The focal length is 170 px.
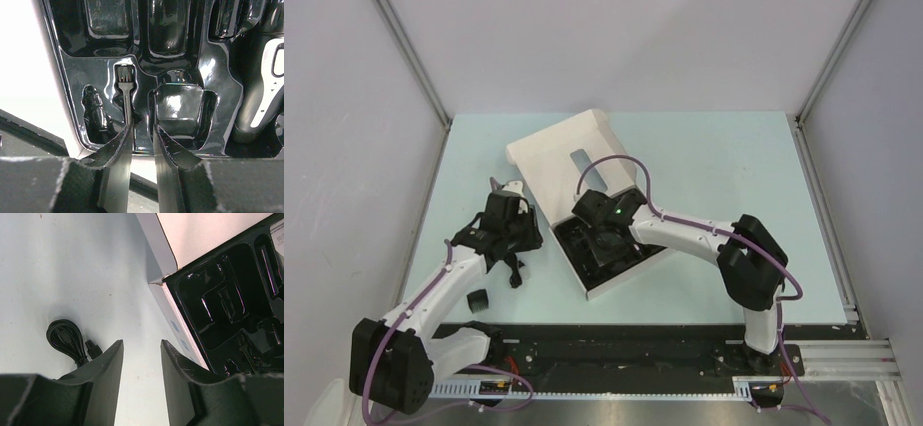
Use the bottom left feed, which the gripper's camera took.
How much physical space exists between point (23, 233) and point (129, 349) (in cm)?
18.5

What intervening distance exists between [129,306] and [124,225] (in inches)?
3.92

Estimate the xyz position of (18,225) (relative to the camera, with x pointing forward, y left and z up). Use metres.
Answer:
(0.188, 0.137, 0.105)

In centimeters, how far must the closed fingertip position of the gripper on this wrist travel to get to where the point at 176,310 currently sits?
5.5

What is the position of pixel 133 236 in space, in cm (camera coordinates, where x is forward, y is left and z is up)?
(21.4, 1.3, 10.5)

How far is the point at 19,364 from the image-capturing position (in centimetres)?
21.3

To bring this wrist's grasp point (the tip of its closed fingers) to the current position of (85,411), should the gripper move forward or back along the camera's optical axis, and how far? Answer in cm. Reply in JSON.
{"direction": "back", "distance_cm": 8.9}

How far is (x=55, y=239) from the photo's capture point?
19.7cm

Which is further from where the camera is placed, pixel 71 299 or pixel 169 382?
pixel 71 299

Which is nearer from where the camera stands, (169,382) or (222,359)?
(169,382)

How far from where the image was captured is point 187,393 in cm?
5.7

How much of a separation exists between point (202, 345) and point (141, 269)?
0.395 ft

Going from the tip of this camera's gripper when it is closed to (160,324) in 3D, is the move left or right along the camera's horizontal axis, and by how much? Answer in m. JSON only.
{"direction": "right", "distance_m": 0.025}

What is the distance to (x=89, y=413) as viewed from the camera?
2.49 inches

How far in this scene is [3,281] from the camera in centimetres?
19.4

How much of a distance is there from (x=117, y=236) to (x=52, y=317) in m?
0.126

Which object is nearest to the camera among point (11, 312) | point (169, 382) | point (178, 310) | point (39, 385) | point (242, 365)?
point (39, 385)

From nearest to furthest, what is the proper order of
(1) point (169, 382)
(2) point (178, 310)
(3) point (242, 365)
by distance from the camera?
1. (1) point (169, 382)
2. (2) point (178, 310)
3. (3) point (242, 365)

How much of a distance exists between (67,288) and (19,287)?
52mm

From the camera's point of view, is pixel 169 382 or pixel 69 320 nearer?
pixel 169 382

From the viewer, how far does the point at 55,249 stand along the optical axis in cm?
19.9

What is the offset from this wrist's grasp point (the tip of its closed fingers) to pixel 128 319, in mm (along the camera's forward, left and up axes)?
(82, 18, 19)

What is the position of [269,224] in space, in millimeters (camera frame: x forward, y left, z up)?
(196, -143, 110)

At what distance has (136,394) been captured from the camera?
25.4 centimetres

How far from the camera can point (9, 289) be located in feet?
0.645

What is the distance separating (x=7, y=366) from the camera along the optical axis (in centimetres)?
21.0

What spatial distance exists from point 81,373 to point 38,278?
0.172m
